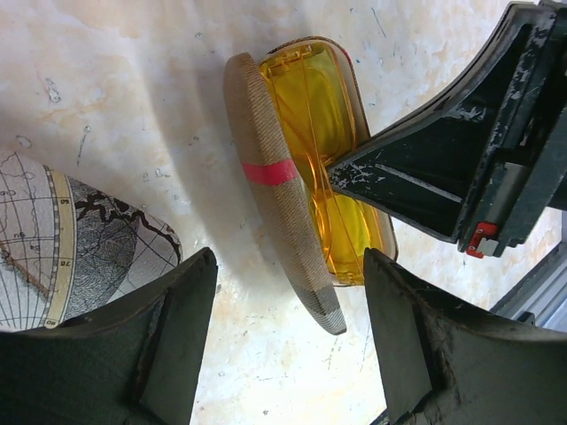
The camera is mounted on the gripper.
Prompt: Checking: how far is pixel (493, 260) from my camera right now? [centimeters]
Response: Its depth is about 41.6 cm.

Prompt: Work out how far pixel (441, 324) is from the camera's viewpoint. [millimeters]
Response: Approximately 73 mm.

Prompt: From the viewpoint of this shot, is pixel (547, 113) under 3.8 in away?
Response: nope

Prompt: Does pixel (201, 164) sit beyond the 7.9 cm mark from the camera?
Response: yep

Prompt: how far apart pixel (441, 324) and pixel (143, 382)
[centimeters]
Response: The distance is about 6.8 cm.

